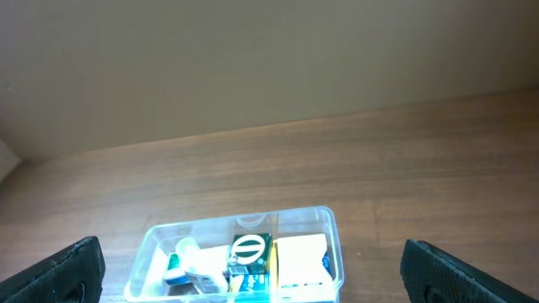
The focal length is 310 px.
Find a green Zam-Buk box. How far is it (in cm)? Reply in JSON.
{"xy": [249, 254], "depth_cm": 48.8}
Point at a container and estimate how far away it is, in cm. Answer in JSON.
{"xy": [311, 220], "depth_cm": 50.4}
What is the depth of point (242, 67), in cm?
75.7
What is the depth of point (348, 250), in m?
0.523
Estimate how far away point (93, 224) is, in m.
0.728
